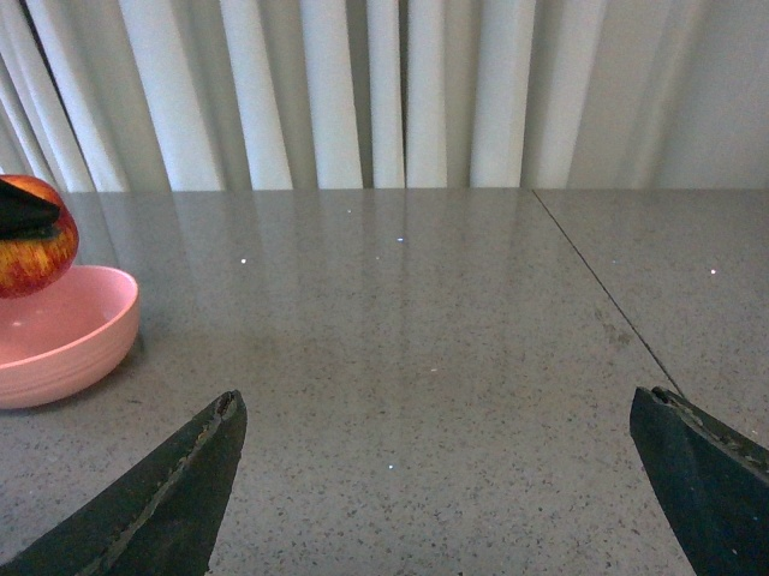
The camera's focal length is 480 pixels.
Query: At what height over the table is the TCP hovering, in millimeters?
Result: 153 millimetres
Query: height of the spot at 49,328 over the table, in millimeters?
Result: 17 millimetres
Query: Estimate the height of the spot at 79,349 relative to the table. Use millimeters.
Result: 53 millimetres
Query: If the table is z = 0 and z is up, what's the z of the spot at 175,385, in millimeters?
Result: 0 millimetres
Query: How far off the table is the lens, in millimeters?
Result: 223 millimetres
